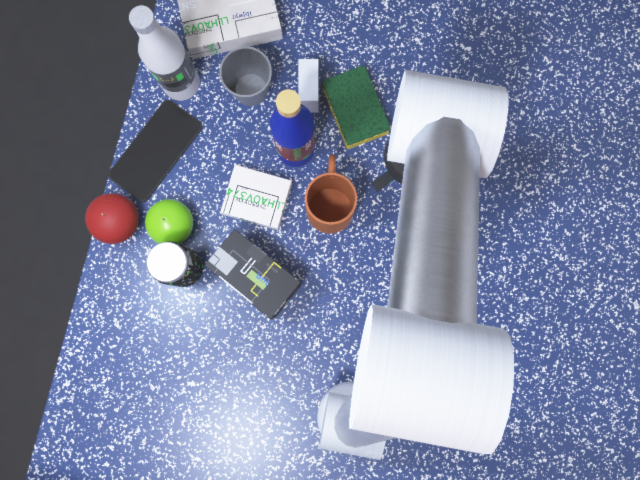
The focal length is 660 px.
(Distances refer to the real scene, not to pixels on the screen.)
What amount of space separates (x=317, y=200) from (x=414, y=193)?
0.55 m

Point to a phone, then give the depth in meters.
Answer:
(155,150), 1.021 meters

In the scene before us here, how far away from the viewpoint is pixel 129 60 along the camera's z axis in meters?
2.02

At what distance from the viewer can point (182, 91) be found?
3.285 feet

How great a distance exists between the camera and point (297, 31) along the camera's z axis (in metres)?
1.05

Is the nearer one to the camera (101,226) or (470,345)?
(470,345)

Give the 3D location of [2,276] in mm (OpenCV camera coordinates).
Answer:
(-939, 108, 1944)

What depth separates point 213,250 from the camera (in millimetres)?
1012

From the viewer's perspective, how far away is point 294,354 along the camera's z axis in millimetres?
994

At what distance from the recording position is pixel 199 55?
1036 millimetres

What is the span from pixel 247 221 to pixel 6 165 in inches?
50.89

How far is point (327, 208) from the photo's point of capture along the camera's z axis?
1.01 metres

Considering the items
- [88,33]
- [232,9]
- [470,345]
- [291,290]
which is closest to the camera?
[470,345]

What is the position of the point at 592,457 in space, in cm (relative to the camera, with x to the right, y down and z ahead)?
(40.5, 32.3, 97.7)

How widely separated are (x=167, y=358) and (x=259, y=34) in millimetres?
514

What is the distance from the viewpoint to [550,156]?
1026 millimetres

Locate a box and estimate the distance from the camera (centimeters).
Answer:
(256, 197), 99.4 centimeters

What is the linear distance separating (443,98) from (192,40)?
606 mm

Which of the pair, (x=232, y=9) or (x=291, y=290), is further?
(x=232, y=9)
